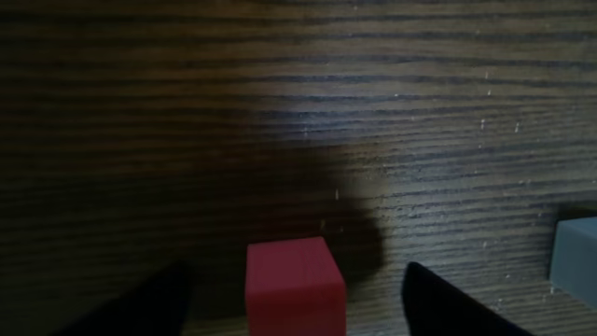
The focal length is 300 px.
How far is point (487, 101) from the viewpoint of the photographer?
0.329 feet

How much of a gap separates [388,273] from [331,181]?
0.137ft

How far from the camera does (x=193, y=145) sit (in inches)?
3.67

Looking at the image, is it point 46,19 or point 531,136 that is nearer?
point 46,19

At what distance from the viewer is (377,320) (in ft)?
0.373

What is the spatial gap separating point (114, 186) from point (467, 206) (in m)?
0.119

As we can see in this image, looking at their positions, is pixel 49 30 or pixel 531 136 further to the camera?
pixel 531 136

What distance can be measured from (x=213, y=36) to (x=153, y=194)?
5.1cm

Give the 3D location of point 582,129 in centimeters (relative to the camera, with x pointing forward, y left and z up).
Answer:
(10.6, -10.3, 1.4)

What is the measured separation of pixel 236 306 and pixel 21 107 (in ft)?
0.296

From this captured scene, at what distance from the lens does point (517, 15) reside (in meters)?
0.096

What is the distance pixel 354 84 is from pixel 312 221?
47mm

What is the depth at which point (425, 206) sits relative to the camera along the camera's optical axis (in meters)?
0.106

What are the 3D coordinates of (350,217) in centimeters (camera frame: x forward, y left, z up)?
(10.4, -2.0, -1.6)

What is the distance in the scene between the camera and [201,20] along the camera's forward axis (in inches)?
3.39

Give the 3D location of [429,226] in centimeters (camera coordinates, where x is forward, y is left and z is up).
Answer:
(10.8, -4.9, -2.1)

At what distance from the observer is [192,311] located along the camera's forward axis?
10.5 cm

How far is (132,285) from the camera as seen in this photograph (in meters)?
0.100

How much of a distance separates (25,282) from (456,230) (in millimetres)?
147

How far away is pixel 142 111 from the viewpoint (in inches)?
3.53

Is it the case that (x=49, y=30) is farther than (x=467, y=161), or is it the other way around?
(x=467, y=161)
